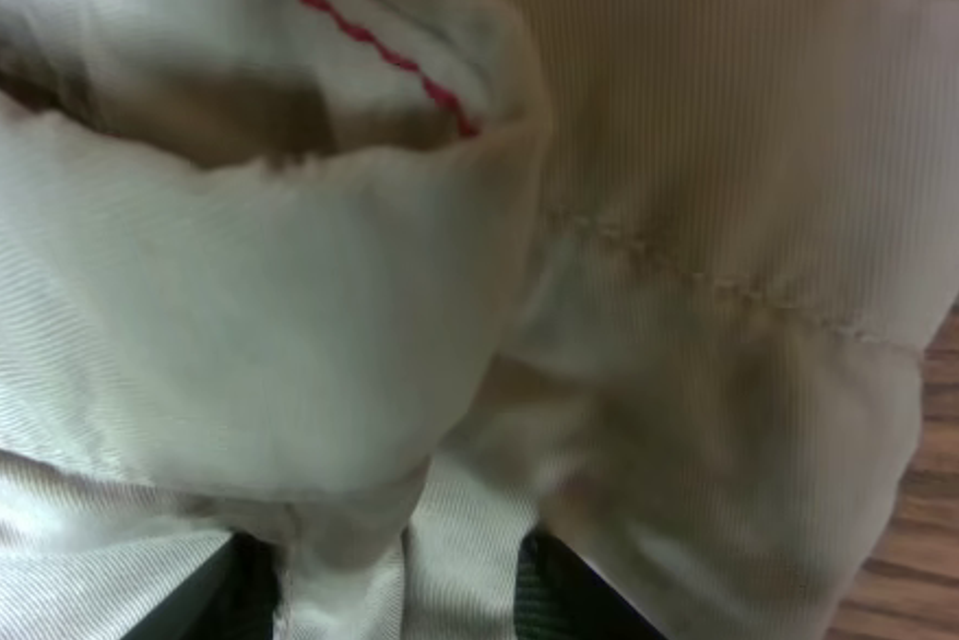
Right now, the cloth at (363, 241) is 4.5 cm from the gripper tips.
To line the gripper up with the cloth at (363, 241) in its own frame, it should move 0.3 cm left and 4.5 cm up.
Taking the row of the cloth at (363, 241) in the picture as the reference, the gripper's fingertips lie below it.
